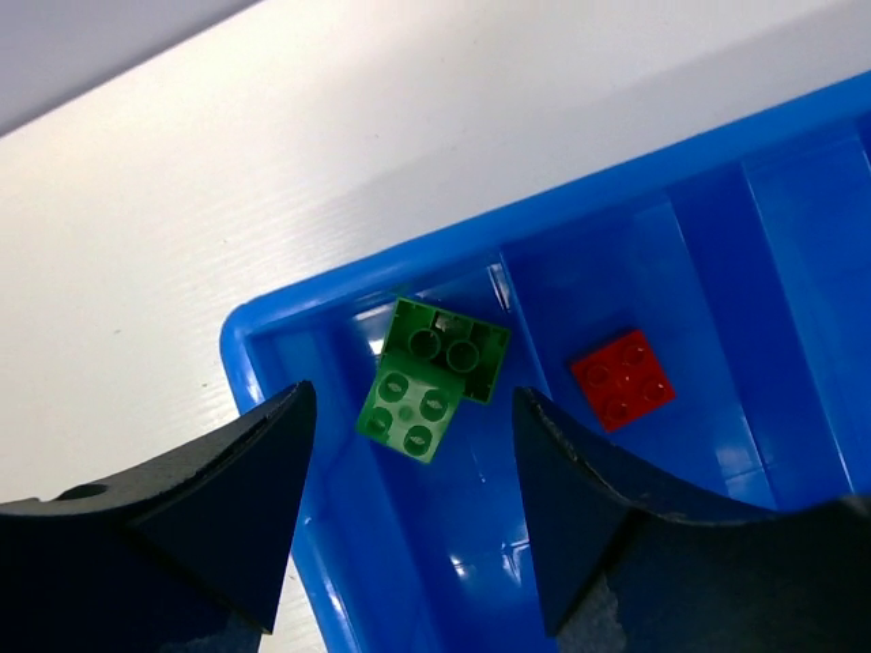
1. If the single red lego at pixel <621, 378> drifted to the left in the image, would it gain clearance from the green lego at pixel <422, 388>?
(1) yes
(2) no
(2)
2. For a viewer looking at a mirror reflection of this photo, which item sits on the left-hand side, the single red lego at pixel <621, 378> or the green lego at pixel <422, 388>?
(1) the green lego
(2) the single red lego
(2)
